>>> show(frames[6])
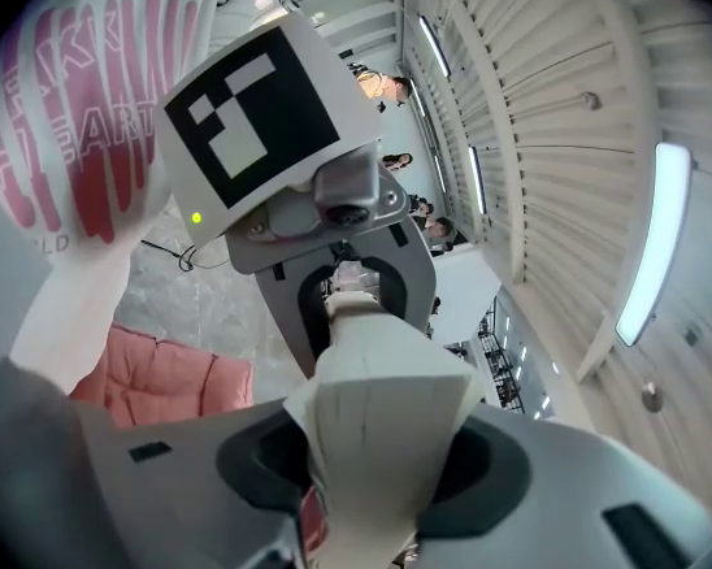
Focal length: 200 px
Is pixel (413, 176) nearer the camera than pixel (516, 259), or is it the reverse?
pixel (516, 259)
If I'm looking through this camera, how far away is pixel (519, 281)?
242 cm
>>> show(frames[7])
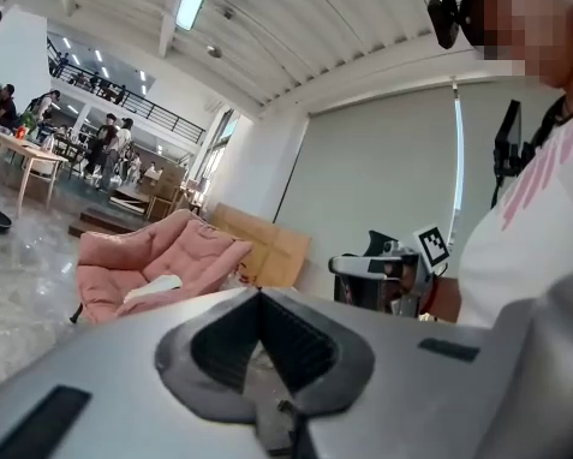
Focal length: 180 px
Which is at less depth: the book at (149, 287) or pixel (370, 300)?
pixel (370, 300)
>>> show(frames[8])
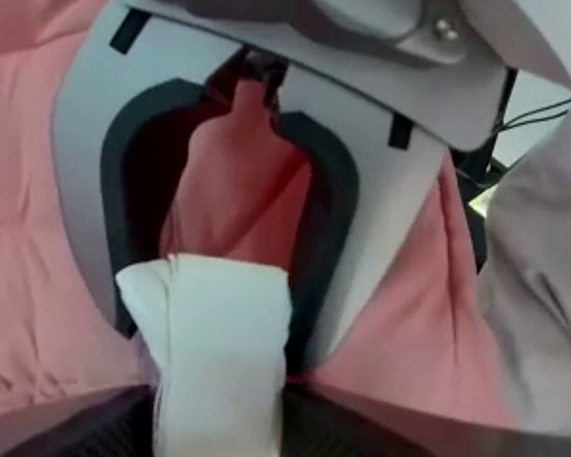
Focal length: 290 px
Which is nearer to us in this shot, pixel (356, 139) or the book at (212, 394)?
the book at (212, 394)
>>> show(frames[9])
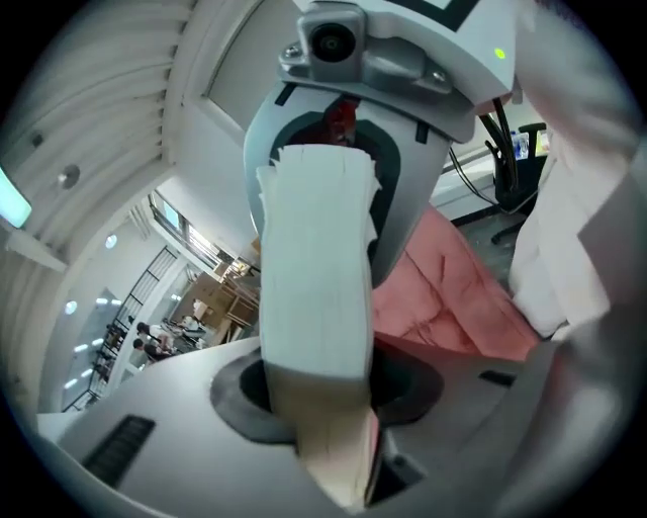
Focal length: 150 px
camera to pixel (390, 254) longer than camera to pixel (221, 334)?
no
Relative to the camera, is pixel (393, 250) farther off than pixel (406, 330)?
no
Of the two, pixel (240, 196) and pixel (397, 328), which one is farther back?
pixel (240, 196)
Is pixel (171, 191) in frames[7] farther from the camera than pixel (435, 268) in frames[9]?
yes
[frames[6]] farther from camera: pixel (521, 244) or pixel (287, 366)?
pixel (521, 244)
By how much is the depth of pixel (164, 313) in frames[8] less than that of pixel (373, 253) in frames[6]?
2 cm
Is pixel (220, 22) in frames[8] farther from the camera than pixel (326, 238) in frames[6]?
no
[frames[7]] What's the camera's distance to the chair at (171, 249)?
96 cm
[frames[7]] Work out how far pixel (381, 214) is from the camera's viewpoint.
129 cm
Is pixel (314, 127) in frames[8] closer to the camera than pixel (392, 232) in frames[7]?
yes
